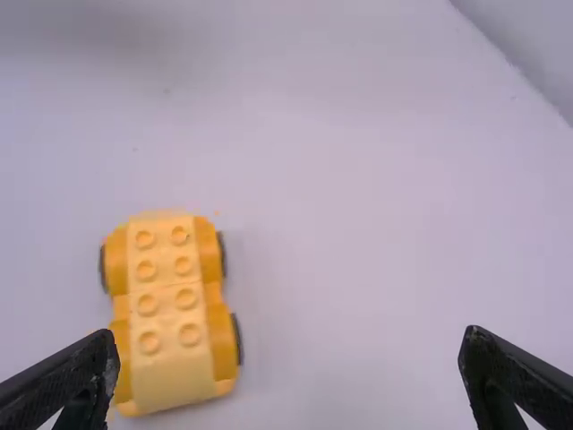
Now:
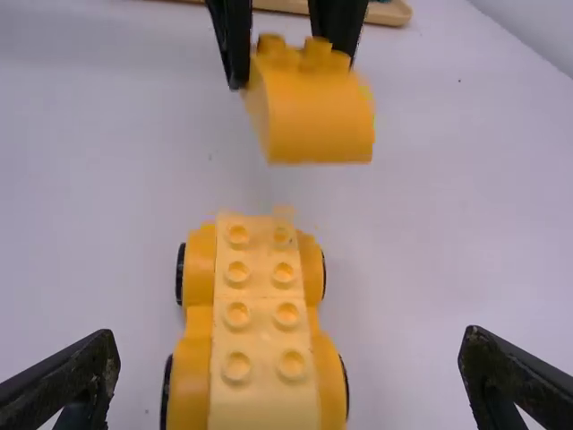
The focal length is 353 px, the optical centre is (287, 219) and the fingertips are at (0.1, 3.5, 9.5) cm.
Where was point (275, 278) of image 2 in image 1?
[176, 269]
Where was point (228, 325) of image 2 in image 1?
[140, 313]
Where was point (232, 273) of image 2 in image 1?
[141, 271]
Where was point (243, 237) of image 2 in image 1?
[148, 241]
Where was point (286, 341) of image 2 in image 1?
[185, 317]
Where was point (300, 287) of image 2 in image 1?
[197, 272]
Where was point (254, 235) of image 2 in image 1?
[157, 237]
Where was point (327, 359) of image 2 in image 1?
[220, 322]
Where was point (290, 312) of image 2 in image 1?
[188, 295]
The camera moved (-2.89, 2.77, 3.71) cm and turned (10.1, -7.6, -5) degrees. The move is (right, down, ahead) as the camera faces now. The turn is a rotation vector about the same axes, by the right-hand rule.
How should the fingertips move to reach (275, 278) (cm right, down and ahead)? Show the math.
In image 1: (176, 269)
Lens distortion: small
Without the rotation = (176, 269) rotated by (-10.1, 7.6, 5) degrees = (216, 324)
Shift in x = 216 − 275 = -59 px
Pixels from centre = 216 − 287 = -71 px
Depth = (focal length × move right − pixels from centre × move ahead) ÷ shift = (353 × (-2.89) − (-71) × 3.71) ÷ (-59) = (-1020.17 − (-263.41)) ÷ (-59) = -756.76 ÷ (-59) = 12.8 cm
Right of the camera = (x − centre x) × depth ÷ focal length = (275 − 287) × 12.8 ÷ 353 = -0.4 cm
Down from the camera = (y − centre y) × depth ÷ focal length = (278 − 219) × 12.8 ÷ 353 = 2.1 cm
From the fingertips = (right, down, depth) − fingertips = (-0.4, 2.1, 12.8) − (0.1, 3.5, 9.5) = (-0.5, -1.4, 3.3) cm
Between the fingers? no
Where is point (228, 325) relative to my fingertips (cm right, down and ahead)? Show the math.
In image 1: (140, 313)
Lens distortion: small
Without the rotation = (140, 313) rotated by (-10.1, 7.6, 5) degrees = (175, 366)
Shift in x = 175 − 228 = -53 px
Pixels from centre = 175 − 287 = -112 px
Depth = (focal length × move right − pixels from centre × move ahead) ÷ shift = (353 × (-2.89) − (-112) × 3.71) ÷ (-53) = (-1020.17 − (-415.52)) ÷ (-53) = -604.65 ÷ (-53) = 11.4 cm
Right of the camera = (x − centre x) × depth ÷ focal length = (228 − 287) × 11.4 ÷ 353 = -1.9 cm
Down from the camera = (y − centre y) × depth ÷ focal length = (325 − 219) × 11.4 ÷ 353 = 3.4 cm
From the fingertips = (right, down, depth) − fingertips = (-1.9, 3.4, 11.4) − (0.1, 3.5, 9.5) = (-2.0, -0.1, 1.9) cm
Between the fingers? no
